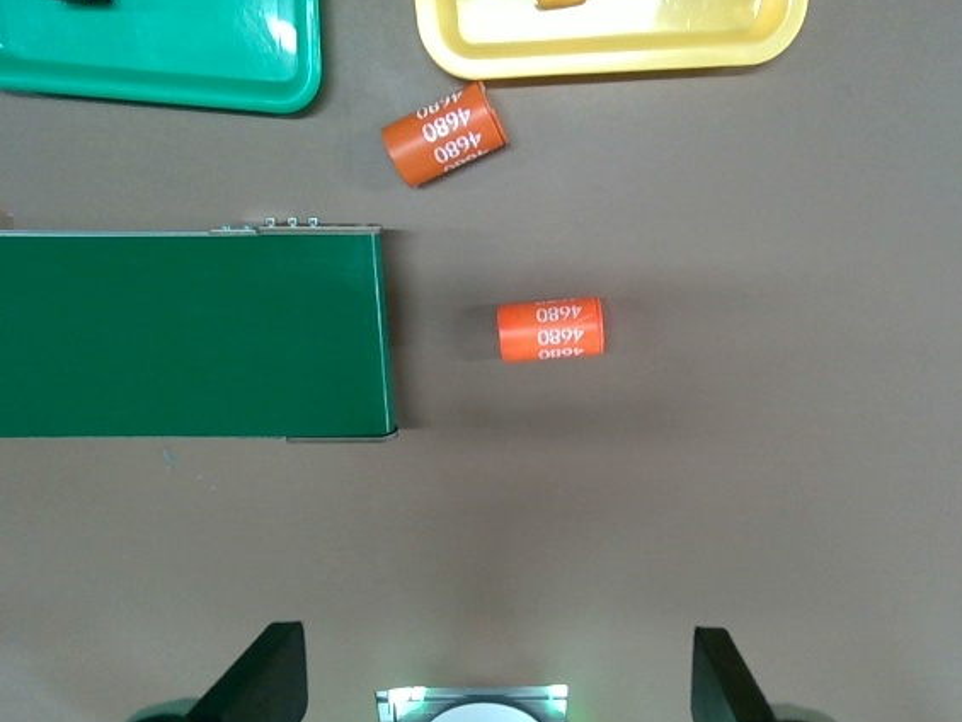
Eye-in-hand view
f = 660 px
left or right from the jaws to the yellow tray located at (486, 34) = Left.
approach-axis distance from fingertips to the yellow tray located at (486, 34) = 34 centimeters.
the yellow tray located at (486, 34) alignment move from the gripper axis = Left by 3 centimeters and up by 28 centimeters.
